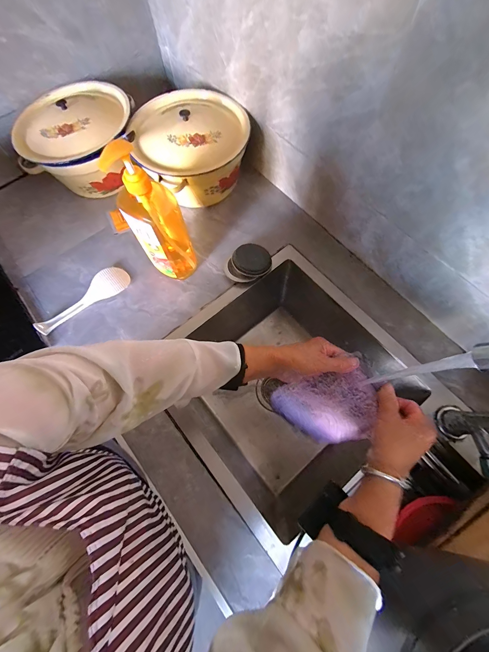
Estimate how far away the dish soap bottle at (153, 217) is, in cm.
44.7
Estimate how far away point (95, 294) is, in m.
0.536
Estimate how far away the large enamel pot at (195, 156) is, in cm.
58.1
